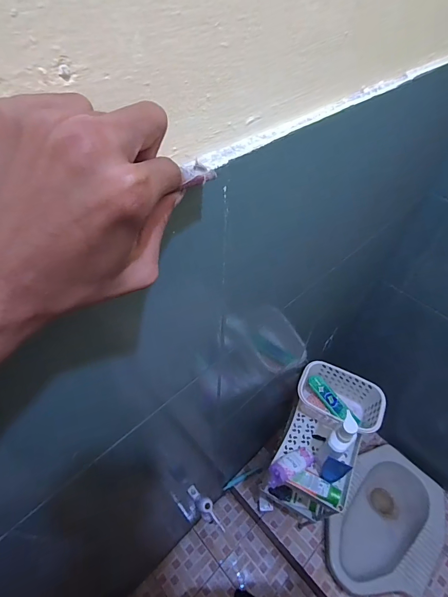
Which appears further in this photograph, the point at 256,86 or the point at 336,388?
the point at 336,388

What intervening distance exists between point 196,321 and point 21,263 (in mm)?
961

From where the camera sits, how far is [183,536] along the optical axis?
1.376m

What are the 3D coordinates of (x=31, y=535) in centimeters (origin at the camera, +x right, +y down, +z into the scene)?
(-62.0, 76.0, 105.2)

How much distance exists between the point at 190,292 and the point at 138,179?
94.4 centimetres

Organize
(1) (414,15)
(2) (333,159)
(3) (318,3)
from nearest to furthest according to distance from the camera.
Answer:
(3) (318,3) < (1) (414,15) < (2) (333,159)

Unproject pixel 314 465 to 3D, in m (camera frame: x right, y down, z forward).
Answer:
(0.255, 0.473, 0.926)

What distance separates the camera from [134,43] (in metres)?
0.168

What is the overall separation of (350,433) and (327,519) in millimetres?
734

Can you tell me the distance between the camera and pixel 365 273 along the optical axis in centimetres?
102.1

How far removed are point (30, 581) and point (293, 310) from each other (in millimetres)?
1194

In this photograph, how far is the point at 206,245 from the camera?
106.4 centimetres

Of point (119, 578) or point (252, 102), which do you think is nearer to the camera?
point (252, 102)

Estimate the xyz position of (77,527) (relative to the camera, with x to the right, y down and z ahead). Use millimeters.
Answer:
(-539, 844, 1205)

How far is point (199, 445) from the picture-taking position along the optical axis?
1.457 meters

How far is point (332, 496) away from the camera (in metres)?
0.854

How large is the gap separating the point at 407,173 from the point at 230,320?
25.12 inches

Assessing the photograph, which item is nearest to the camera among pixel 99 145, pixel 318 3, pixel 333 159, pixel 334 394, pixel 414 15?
pixel 99 145

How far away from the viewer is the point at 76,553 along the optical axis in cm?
118.4

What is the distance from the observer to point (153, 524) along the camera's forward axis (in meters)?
1.382

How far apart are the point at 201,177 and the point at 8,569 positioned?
1.317m

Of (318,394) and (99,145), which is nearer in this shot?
(99,145)

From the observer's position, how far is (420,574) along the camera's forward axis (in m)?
1.176
